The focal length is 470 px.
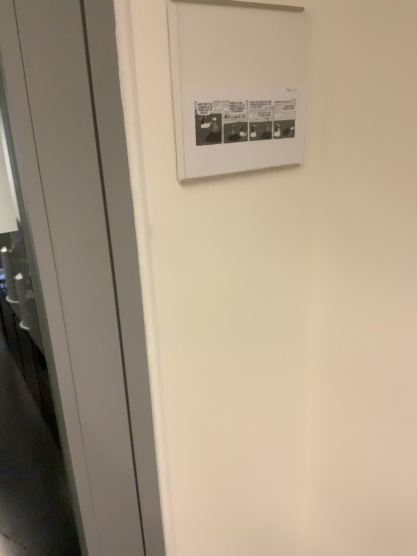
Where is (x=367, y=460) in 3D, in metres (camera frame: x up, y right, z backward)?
(-0.32, 0.27, -0.79)

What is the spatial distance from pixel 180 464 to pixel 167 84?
578 millimetres

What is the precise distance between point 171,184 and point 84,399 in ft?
1.06

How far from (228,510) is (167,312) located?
0.45 meters

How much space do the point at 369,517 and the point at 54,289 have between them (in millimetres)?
663

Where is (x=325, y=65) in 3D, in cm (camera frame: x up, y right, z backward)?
(30, 17, -68)

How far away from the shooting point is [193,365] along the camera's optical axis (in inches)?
28.3

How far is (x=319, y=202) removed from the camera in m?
0.75

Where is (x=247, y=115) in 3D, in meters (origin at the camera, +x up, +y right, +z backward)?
(0.22, 0.06, -0.64)

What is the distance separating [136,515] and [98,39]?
715 mm

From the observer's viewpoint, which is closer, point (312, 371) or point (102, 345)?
point (102, 345)

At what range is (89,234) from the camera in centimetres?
59

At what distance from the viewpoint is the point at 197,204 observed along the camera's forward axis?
0.64 m

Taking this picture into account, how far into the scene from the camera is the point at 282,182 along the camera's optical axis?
72 cm

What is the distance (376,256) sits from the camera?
679mm

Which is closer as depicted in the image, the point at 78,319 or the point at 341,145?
the point at 78,319

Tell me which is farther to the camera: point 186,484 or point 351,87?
point 186,484

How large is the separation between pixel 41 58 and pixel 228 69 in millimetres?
234

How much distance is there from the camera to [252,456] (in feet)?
2.81

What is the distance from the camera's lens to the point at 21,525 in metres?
1.89

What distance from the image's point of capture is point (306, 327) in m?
0.84

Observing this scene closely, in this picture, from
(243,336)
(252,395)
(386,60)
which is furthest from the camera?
(252,395)

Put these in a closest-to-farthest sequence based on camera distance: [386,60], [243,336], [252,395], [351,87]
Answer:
1. [386,60]
2. [351,87]
3. [243,336]
4. [252,395]
